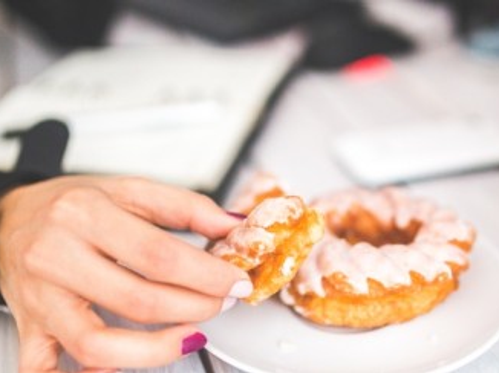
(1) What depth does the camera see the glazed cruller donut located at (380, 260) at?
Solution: About 48.5cm.
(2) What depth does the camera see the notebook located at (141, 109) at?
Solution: About 64.7cm.
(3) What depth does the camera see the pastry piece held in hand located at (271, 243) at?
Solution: About 45.9cm.
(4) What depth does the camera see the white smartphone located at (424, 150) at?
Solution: About 64.6cm.
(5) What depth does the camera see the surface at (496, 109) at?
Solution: About 72.7cm.
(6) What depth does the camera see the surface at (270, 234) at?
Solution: About 45.9cm.
